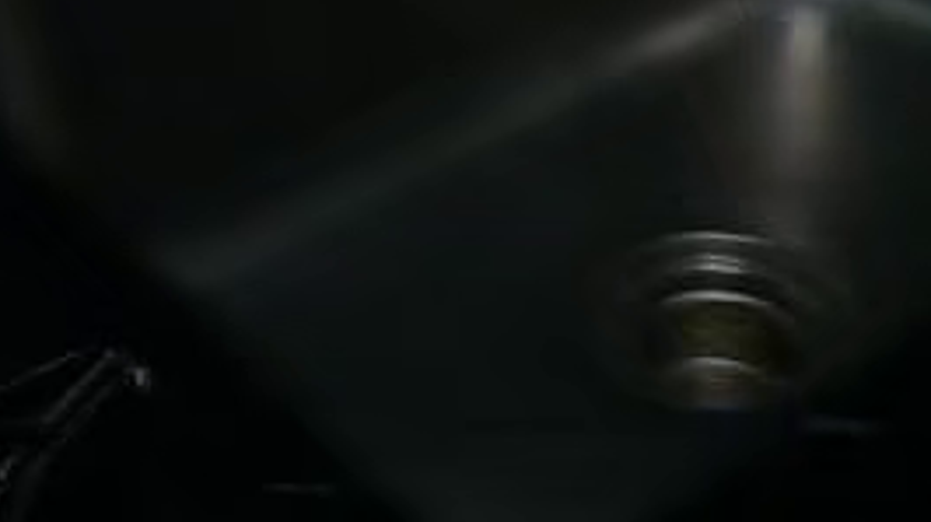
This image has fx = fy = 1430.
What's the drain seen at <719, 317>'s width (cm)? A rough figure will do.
9
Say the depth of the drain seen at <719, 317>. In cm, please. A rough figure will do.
60
